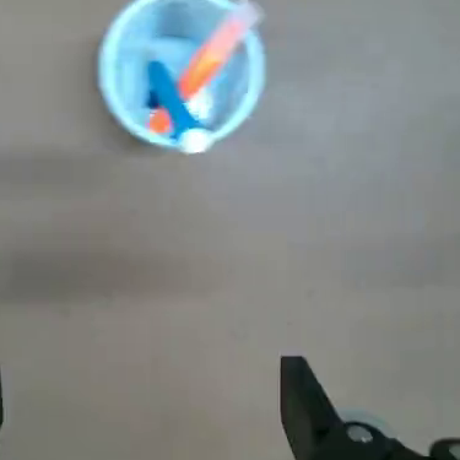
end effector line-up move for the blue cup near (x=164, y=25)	Right: 0 centimeters, then up: 14 centimeters.
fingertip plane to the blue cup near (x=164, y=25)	16 centimeters.
